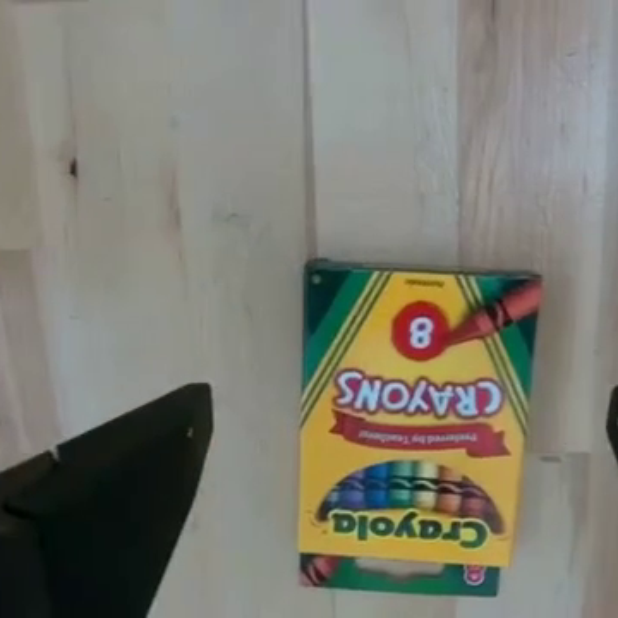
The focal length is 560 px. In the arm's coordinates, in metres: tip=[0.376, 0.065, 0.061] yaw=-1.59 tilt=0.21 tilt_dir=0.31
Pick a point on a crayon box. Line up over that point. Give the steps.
Crayon box: pixel (418, 333)
Spot straight below the gripper: (409, 340)
Error right in the image: about 0.002 m
Error up in the image: about 0.002 m
Image right, in the arm's axes = (cos(yaw), sin(yaw)) = (cos(-1.59), sin(-1.59)) = (-0.019, -1.000)
Image up, in the arm's axes = (-sin(yaw), cos(yaw)) = (1.000, -0.019)
Move = error right * image right + error up * image up = 0.002 * (-0.019, -1.000) + 0.002 * (1.000, -0.019) = (0.002, -0.002) m
Target = tip + move = (0.376, 0.065) + (0.002, -0.002) = (0.378, 0.063) m
Distance to move = sqrt(0.002^2 + (-0.002)^2) = 0.003 m
Lined up before the move (within 0.02 m)? 0.003 < 0.02, so yes
